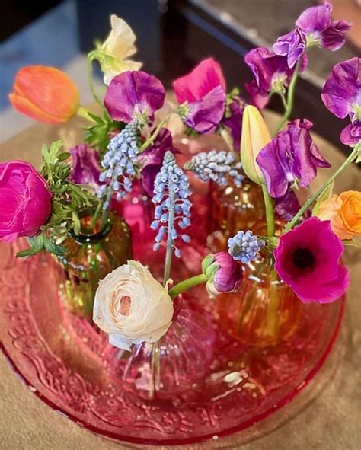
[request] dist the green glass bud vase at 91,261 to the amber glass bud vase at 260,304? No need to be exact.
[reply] 15 centimeters.
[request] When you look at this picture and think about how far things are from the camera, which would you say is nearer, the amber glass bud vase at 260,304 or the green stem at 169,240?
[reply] The green stem.
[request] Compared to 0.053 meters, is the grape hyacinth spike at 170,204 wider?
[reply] Nope.
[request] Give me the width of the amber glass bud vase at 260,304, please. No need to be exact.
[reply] 7 centimeters.
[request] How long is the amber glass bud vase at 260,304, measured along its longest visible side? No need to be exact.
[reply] 11 centimeters.
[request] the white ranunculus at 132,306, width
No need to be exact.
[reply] 6 centimeters.
